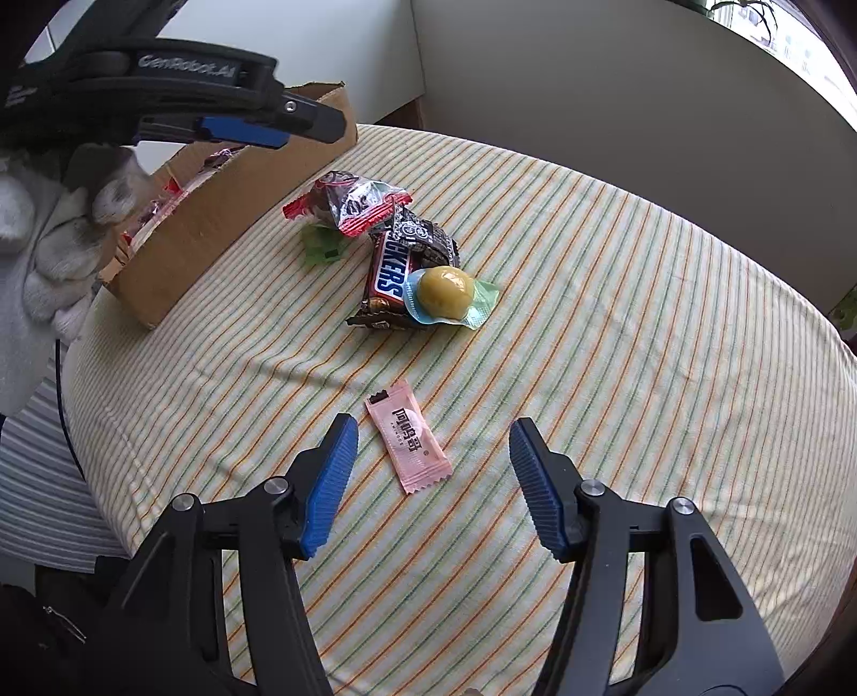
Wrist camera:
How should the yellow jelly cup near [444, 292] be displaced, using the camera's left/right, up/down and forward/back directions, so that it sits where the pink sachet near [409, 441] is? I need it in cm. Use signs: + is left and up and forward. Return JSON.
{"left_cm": 1.5, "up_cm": -6.3, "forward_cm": -1.1}

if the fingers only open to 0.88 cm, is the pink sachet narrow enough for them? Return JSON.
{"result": false}

